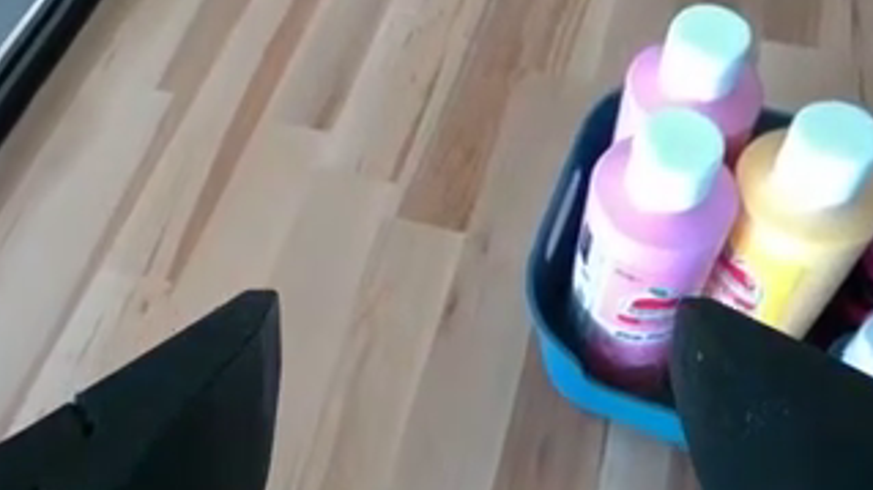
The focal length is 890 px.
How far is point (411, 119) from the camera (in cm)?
50.2
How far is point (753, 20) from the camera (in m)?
0.528
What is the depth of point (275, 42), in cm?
54.3
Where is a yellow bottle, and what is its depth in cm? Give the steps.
Pixel: (816, 201)
Edge pixels: (736, 177), (868, 243)
Size in pixels = sqrt((868 - 736)**2 + (243 - 177)**2) = 148 px
True size ~ 4.5 cm
Distance from the camera = focal length * true size / size in pixels = 890 * 4.5 / 148 = 27.1 cm
